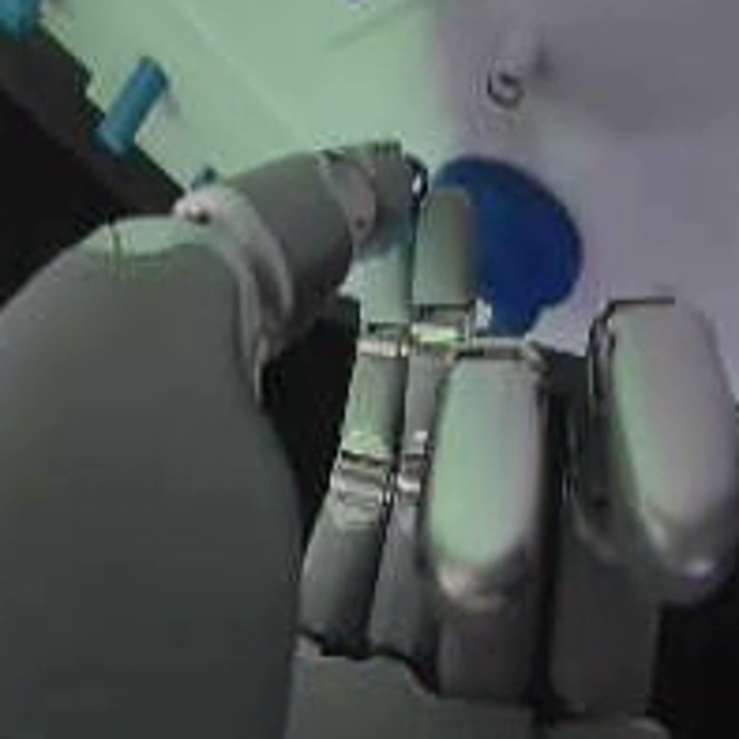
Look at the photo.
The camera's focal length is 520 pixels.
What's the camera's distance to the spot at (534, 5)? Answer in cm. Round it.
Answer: The range from the camera to the spot at (534, 5) is 11cm.
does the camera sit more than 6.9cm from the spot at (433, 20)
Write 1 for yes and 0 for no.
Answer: 1
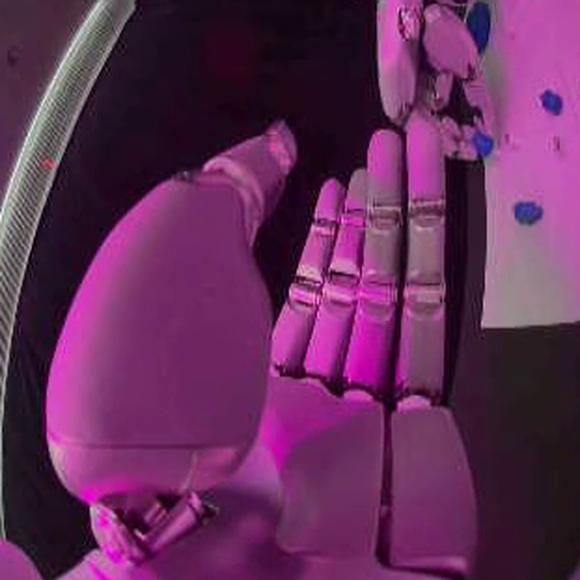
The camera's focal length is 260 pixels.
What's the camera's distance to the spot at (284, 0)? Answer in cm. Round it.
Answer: The range from the camera to the spot at (284, 0) is 80cm.
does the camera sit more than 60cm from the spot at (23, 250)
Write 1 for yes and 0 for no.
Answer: 1
